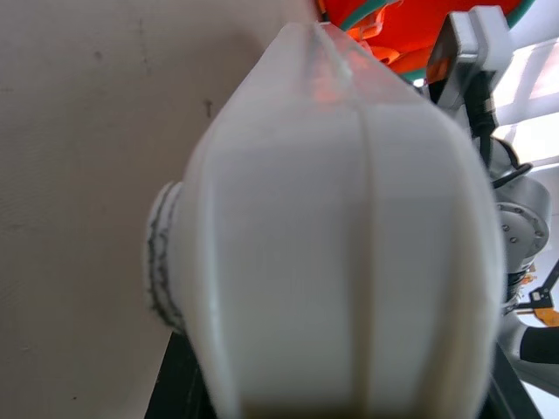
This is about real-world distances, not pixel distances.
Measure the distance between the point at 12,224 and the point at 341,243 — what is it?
87 millimetres

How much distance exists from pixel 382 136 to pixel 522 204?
0.252 metres

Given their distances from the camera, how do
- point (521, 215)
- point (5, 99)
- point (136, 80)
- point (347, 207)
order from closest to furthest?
point (347, 207) < point (5, 99) < point (136, 80) < point (521, 215)

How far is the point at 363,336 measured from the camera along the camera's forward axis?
62 mm

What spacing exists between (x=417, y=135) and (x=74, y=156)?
0.334 ft

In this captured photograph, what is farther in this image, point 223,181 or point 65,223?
point 65,223

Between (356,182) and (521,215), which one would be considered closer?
(356,182)

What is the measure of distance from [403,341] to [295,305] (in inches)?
0.82

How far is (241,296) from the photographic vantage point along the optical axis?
62 millimetres

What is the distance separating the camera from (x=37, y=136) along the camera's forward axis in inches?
3.95

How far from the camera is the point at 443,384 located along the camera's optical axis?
0.209ft

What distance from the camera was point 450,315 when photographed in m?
0.062

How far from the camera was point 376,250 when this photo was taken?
0.061 metres

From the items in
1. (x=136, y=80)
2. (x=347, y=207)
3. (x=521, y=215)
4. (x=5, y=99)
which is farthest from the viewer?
(x=521, y=215)

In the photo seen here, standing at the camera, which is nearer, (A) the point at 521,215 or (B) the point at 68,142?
(B) the point at 68,142

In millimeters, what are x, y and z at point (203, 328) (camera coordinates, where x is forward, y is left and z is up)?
(63, 14, -21)

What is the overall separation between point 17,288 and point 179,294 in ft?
0.172

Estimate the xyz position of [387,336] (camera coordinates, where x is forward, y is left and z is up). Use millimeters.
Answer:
(62, -19, -23)

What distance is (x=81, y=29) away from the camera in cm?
11.9

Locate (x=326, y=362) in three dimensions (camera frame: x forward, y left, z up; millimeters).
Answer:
(63, -9, -28)

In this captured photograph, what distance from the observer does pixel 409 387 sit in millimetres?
64

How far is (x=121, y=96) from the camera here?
0.130 m

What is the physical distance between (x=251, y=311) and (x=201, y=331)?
0.010m
